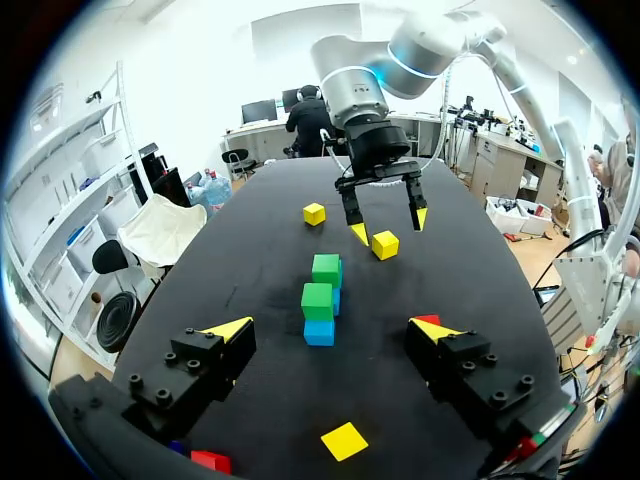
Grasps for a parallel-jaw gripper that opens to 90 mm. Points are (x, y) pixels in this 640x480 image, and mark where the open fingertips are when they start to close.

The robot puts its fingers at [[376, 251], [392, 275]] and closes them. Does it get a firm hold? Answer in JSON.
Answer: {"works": false, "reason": "finger_hits_object"}

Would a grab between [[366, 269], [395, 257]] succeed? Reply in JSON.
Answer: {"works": false, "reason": "finger_hits_object"}

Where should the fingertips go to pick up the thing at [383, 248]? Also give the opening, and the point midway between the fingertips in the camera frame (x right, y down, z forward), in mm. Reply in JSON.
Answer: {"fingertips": [[361, 241], [410, 252]], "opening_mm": 84, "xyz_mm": [92, 4, 337]}

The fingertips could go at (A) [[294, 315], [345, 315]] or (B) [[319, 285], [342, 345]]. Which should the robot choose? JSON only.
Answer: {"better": "A", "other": "blocked"}

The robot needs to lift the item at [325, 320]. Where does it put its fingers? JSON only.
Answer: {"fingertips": [[296, 316], [343, 317]]}

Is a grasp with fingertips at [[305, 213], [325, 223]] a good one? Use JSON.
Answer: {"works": true}

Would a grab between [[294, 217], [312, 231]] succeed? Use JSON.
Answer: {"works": false, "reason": "slips"}

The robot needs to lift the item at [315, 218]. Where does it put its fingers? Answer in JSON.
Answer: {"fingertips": [[298, 217], [324, 224]]}

